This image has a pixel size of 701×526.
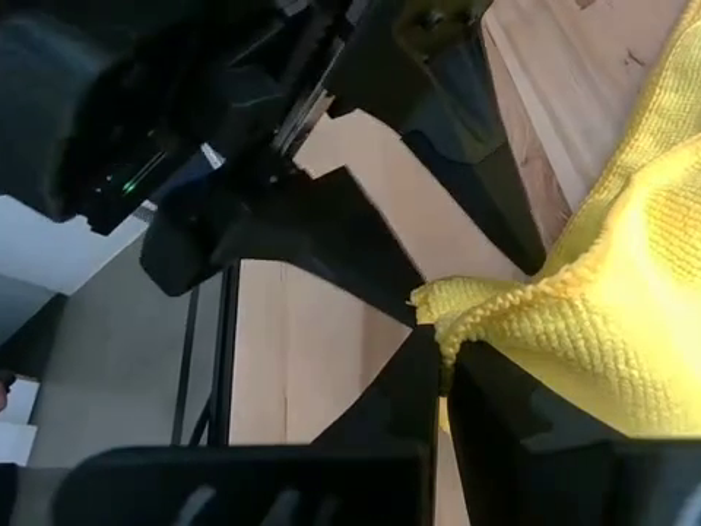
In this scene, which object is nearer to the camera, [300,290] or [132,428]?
[300,290]

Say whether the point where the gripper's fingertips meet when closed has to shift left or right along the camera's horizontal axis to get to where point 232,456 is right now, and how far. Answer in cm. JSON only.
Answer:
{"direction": "left", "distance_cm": 3.1}

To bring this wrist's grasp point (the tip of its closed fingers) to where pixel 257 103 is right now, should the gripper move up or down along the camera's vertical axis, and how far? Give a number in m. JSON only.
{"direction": "up", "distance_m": 0.059}

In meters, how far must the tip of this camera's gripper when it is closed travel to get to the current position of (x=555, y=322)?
0.027

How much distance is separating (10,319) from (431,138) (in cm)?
413.4

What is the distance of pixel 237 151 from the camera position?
135 millimetres

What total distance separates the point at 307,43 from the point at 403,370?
3.45 inches

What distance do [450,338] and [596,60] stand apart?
0.604 ft

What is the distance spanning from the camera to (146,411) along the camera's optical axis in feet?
7.081

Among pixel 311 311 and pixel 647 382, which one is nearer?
pixel 647 382

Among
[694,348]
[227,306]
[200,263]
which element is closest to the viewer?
[694,348]

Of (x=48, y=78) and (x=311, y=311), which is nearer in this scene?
(x=48, y=78)

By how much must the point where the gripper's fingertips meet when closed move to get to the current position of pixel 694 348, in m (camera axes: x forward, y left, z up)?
(0.007, -0.067, -0.003)

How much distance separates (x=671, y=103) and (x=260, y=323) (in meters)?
0.250

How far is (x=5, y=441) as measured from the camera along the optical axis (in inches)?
111.76

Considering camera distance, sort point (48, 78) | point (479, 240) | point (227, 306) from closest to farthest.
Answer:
point (48, 78)
point (479, 240)
point (227, 306)

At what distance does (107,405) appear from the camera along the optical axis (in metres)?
2.460

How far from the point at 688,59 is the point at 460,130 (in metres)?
0.115

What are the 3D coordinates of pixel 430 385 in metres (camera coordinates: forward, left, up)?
(0.074, -0.013, -0.019)

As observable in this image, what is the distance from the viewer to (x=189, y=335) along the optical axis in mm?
2166

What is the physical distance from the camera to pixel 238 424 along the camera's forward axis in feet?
0.936

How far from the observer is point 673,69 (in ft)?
0.573

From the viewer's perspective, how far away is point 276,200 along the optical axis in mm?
140

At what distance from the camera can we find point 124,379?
2434 mm

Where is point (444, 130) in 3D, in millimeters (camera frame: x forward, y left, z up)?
(135, -27, 38)

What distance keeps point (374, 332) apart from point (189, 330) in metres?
2.086

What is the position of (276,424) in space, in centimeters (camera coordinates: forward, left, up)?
(26.3, 3.9, -8.8)
